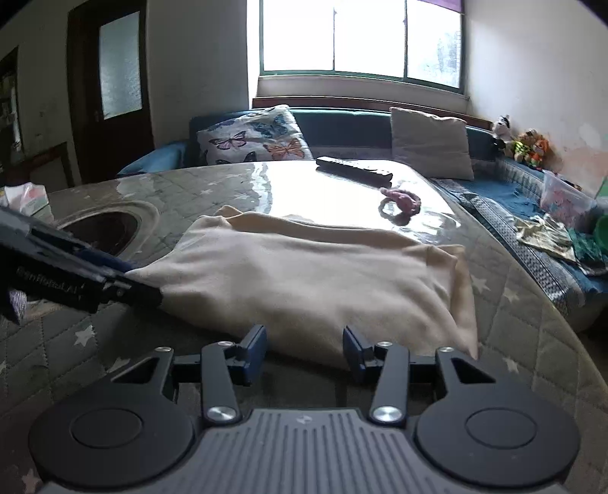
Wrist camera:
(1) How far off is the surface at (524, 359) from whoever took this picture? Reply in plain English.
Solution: From where the picture was taken, the surface at (524, 359) is about 15.8 centimeters away.
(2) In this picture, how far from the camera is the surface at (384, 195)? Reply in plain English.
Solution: From the viewpoint of this photo, the surface at (384, 195) is 38.5 centimeters away.
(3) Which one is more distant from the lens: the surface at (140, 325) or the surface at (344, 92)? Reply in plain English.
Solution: Measured from the camera, the farther of the surface at (140, 325) and the surface at (344, 92) is the surface at (344, 92).
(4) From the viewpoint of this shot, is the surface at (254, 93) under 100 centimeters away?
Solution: No
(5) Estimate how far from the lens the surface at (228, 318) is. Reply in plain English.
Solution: From the lens, the surface at (228, 318) is about 18.0 centimeters away.
